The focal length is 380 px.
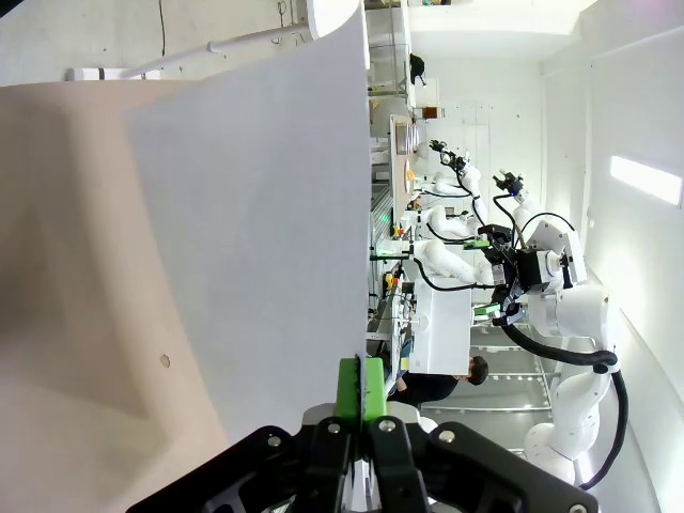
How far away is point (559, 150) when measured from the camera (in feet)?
11.801

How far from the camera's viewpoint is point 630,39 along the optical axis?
6.037 feet

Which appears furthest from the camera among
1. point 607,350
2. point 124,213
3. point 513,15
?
point 513,15

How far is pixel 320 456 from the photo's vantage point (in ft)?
0.294

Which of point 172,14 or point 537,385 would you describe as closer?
point 172,14

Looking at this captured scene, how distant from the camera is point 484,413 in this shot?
3741 mm

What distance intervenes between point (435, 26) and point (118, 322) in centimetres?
378.4

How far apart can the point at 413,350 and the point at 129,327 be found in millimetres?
2320

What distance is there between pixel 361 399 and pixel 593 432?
80.1 cm

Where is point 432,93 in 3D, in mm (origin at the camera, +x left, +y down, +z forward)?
(-900, -1903, 3685)

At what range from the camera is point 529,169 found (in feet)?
13.306

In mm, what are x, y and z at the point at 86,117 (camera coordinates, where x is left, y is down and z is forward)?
(187, -113, 216)

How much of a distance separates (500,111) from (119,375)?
4.600m

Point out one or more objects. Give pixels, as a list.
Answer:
- paper (258,235)

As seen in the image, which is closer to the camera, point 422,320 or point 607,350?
point 607,350

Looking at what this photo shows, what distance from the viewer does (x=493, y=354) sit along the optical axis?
4.484 meters

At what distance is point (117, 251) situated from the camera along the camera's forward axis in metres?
0.261

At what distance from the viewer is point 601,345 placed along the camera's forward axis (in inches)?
21.80
